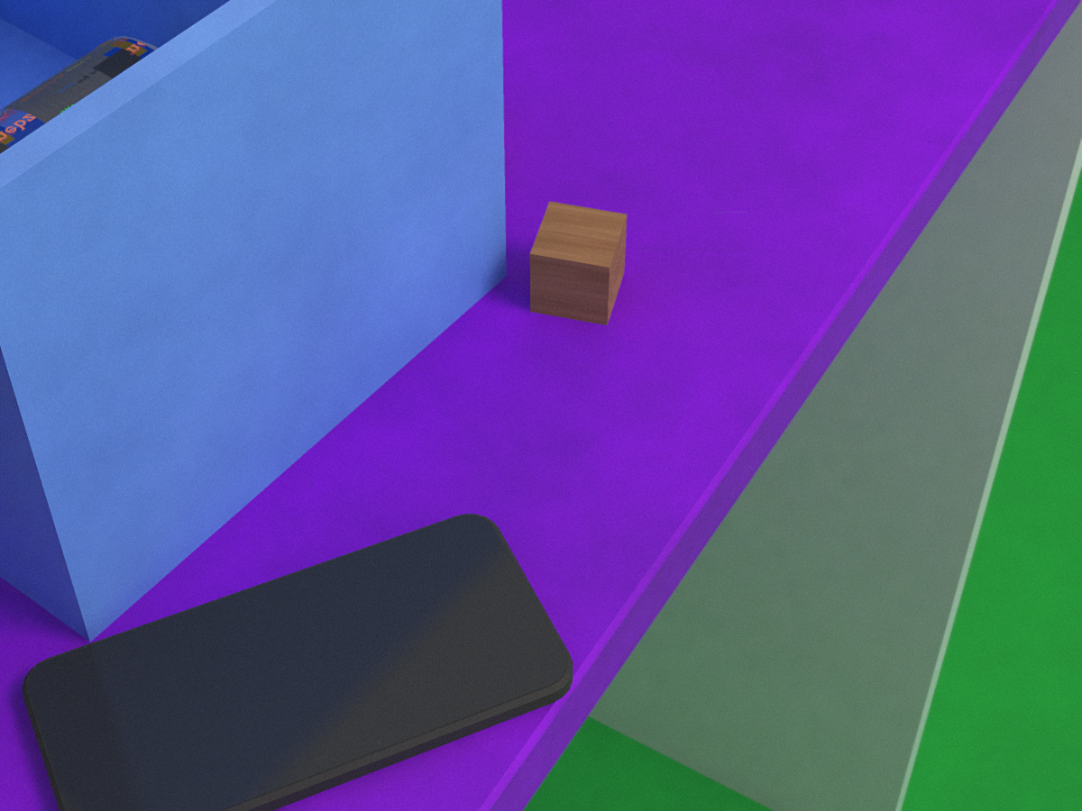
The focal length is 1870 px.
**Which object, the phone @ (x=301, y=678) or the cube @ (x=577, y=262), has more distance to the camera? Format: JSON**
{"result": "cube"}

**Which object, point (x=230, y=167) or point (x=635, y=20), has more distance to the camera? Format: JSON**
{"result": "point (x=635, y=20)"}

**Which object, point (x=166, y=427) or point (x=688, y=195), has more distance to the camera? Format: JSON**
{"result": "point (x=688, y=195)"}

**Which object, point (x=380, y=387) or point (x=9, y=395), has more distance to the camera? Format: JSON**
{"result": "point (x=380, y=387)"}

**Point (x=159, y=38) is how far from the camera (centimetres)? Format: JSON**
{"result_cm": 69.6}

